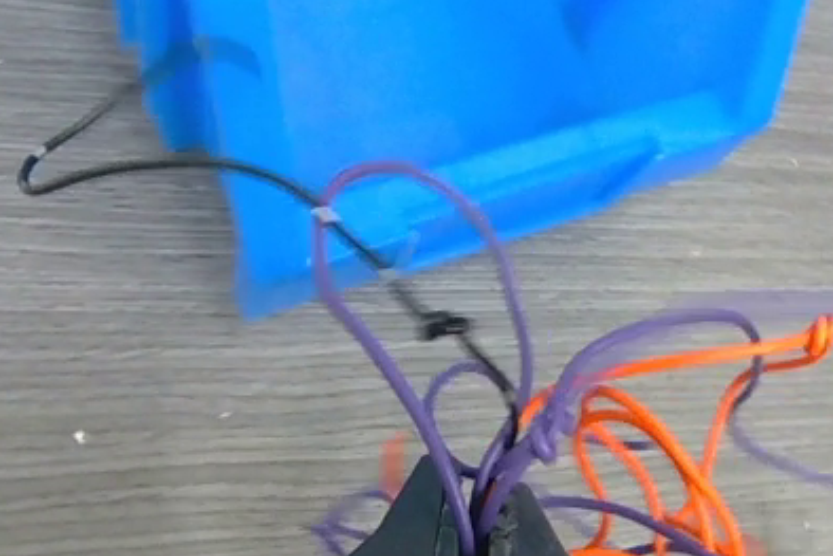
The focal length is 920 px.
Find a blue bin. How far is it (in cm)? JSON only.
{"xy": [525, 34], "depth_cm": 29.9}
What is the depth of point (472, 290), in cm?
27.7
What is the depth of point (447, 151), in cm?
28.4
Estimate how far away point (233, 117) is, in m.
0.172
